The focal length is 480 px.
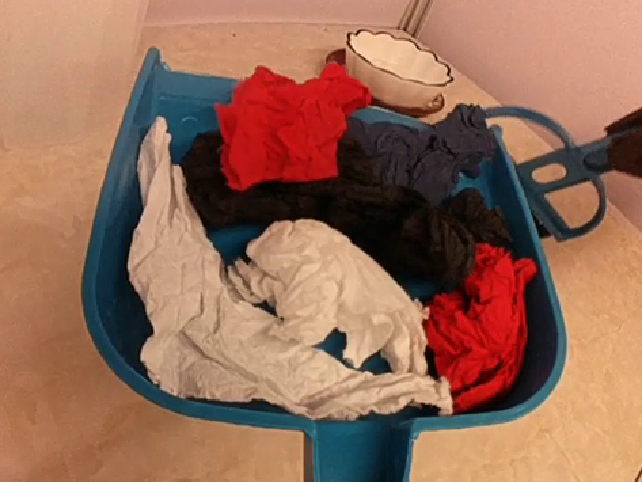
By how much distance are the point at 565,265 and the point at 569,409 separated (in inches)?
7.05

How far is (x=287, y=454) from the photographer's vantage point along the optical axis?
243 millimetres

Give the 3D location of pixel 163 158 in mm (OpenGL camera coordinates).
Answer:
(-38, 20, -111)

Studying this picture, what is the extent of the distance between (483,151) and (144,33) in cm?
53.0

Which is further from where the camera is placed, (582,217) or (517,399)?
(582,217)

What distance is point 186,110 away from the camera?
139 mm

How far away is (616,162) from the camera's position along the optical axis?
0.20 meters

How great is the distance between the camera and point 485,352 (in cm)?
10.7

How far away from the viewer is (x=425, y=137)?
0.15m

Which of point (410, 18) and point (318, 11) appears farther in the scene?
point (410, 18)

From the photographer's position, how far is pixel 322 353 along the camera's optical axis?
0.317 feet

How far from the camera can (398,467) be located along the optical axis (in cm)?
8.4

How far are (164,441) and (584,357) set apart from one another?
33.9 centimetres

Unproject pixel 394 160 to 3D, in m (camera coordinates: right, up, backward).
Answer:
(0.022, 0.024, -0.141)

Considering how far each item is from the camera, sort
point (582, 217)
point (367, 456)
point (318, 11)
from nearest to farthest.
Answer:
point (367, 456) → point (582, 217) → point (318, 11)

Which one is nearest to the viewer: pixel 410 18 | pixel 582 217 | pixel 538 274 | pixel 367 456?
pixel 367 456

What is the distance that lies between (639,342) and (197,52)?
1.930 feet

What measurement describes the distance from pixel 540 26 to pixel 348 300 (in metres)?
0.77

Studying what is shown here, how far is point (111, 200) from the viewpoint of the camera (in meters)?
0.10

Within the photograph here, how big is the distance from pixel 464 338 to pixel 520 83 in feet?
2.51

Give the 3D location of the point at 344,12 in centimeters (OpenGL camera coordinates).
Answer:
(3.6, 39.4, -76.5)

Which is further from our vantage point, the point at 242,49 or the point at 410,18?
the point at 410,18

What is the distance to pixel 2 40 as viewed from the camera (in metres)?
0.26
